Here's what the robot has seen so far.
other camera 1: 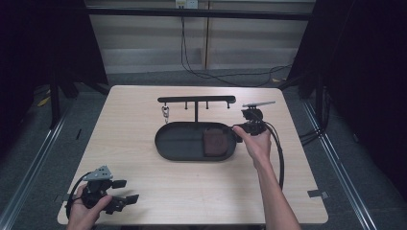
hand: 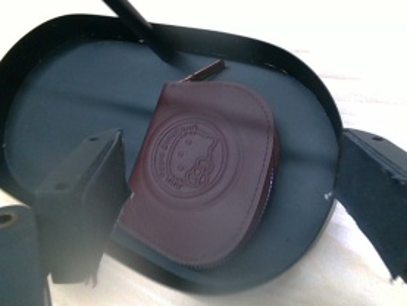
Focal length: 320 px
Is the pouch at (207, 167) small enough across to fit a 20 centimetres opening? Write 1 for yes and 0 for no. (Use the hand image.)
1

